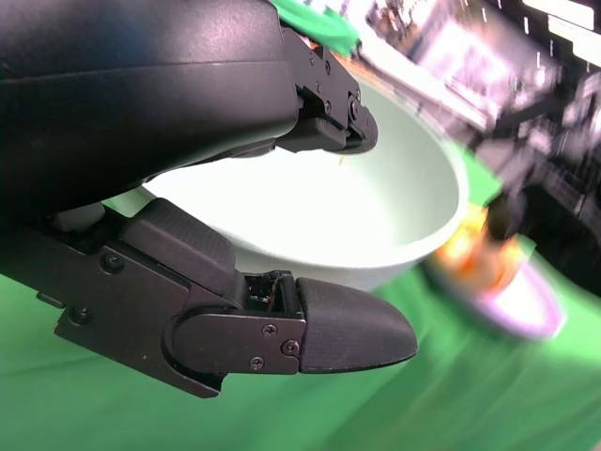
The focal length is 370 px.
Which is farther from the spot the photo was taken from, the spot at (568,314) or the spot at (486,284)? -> The spot at (568,314), I'd say.
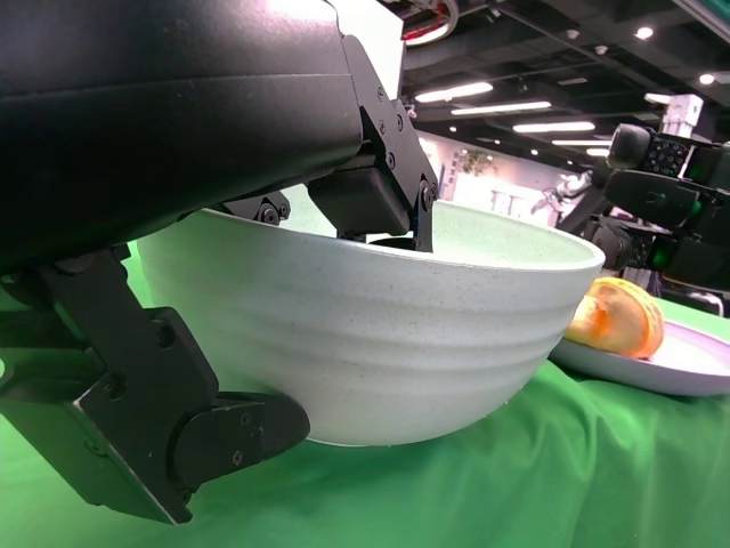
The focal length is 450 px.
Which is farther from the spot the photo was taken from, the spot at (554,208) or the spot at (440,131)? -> The spot at (440,131), I'd say.
